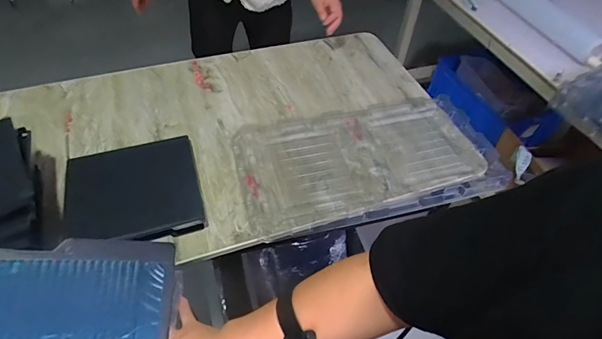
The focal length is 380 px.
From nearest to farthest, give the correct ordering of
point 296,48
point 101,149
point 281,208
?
point 281,208 → point 101,149 → point 296,48

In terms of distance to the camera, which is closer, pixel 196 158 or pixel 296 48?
pixel 196 158

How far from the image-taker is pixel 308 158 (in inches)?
31.11

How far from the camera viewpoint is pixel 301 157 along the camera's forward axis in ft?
2.601

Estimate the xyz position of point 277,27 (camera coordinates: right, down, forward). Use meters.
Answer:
(-0.075, -0.453, 1.197)

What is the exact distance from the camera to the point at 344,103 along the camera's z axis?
0.935 m

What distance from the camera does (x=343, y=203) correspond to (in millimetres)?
731

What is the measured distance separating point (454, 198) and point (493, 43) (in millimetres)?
1093

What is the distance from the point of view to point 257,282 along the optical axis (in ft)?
4.154

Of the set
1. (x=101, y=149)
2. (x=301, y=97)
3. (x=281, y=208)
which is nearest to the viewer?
(x=281, y=208)

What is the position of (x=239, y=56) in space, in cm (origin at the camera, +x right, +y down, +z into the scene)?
(-17.0, -31.2, 103.3)

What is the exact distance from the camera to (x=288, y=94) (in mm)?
931

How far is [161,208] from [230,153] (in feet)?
0.588

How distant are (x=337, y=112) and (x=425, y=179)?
0.263 metres

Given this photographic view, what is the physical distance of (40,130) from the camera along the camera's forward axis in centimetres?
81.3

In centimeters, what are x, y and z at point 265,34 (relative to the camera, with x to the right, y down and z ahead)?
(-11.3, -42.6, 118.8)

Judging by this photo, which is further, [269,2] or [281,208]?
[269,2]

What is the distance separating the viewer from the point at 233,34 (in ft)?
4.008

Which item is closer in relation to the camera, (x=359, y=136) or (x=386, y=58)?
(x=359, y=136)

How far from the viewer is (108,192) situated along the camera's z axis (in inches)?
28.69

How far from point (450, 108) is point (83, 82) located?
0.921 metres

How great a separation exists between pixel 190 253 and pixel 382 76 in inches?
27.52

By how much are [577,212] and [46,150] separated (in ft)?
2.946
